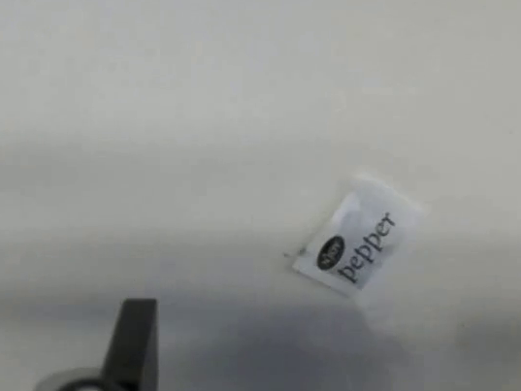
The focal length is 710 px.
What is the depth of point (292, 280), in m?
0.232
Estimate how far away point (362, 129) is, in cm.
20.7
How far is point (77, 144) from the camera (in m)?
0.201
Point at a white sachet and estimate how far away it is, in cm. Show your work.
Position in the image: (363, 237)
Edge pixels: (323, 284), (393, 188)
Size in pixels = √((393 − 323)² + (284 − 188)²) = 119 px
Physical size ≈ 3.9 cm
Depth = focal length × physical size / size in pixels = 710 × 3.9 / 119 = 23.3 cm
